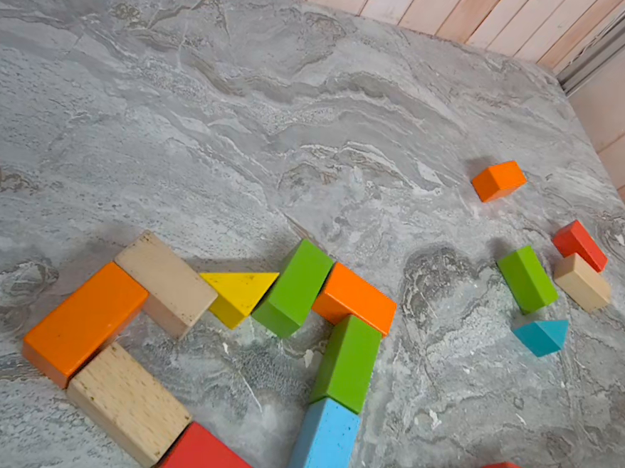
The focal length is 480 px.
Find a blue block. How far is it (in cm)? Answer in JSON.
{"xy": [320, 457], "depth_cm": 29.2}
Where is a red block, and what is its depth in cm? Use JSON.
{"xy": [202, 460], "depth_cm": 25.9}
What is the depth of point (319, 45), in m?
0.514
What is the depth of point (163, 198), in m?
0.344
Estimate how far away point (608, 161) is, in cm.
82.1
